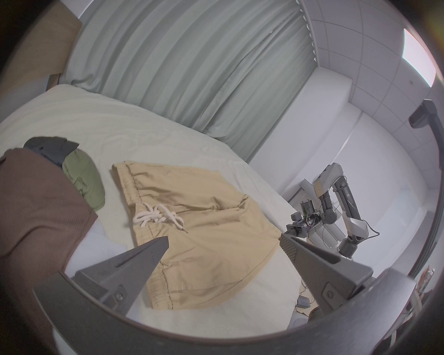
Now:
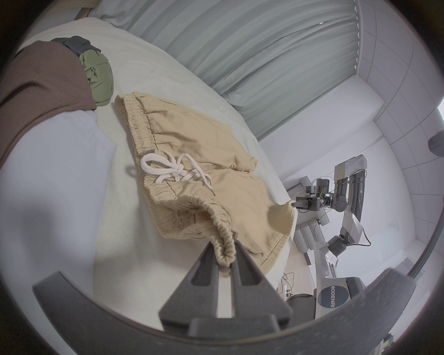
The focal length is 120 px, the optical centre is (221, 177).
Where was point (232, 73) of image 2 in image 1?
[206, 109]
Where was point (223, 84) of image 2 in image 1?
[201, 122]
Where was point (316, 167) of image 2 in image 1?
[311, 167]
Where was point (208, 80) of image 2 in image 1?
[186, 121]
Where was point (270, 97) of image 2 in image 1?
[247, 119]
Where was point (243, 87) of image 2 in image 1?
[220, 118]
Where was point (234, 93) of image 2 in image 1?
[213, 127]
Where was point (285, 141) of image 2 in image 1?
[274, 153]
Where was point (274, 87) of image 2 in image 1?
[248, 109]
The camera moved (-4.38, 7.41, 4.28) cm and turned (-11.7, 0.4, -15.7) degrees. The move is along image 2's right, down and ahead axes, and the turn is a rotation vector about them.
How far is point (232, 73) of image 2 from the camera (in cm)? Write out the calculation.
Same point in image 1: (206, 109)
Lens distortion: too large to triangulate
Depth by eye ≈ 97.5 cm
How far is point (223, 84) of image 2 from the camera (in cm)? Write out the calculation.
Same point in image 1: (201, 122)
Lens distortion: too large to triangulate
Depth by eye ≈ 107.7 cm
